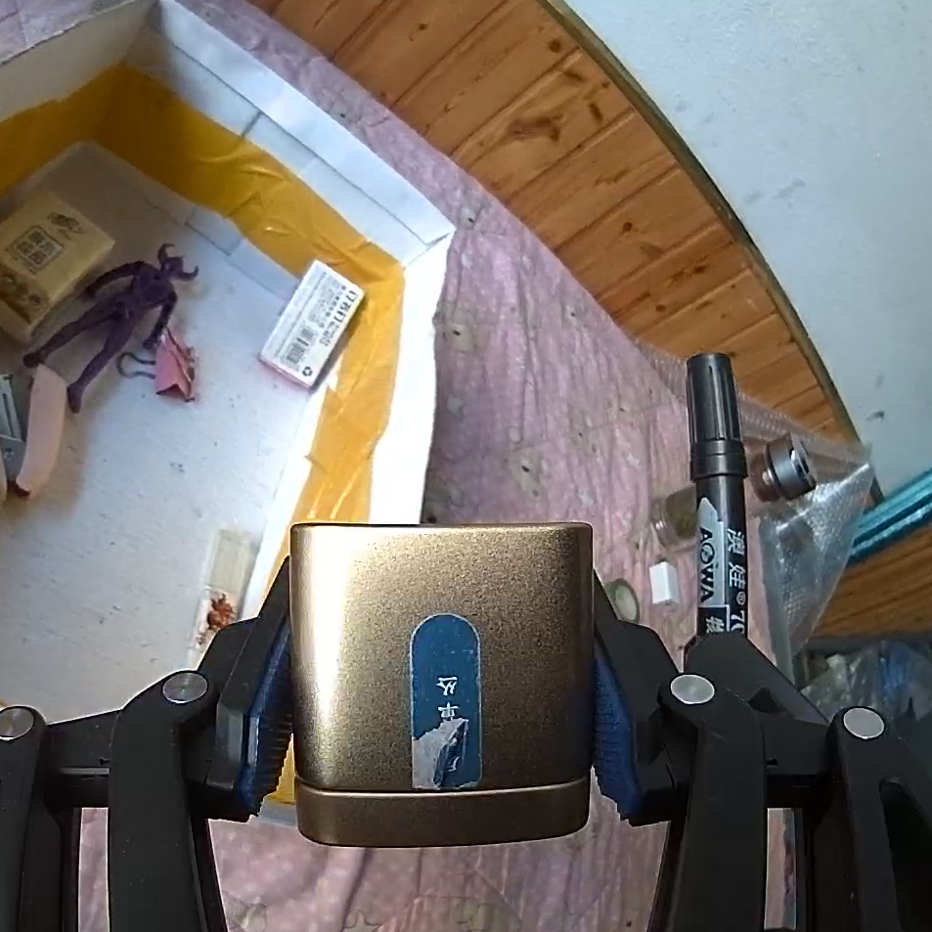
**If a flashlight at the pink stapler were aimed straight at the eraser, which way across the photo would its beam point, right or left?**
right

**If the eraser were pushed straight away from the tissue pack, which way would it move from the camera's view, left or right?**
right

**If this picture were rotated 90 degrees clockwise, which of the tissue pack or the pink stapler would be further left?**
the pink stapler

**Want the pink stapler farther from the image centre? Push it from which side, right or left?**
right

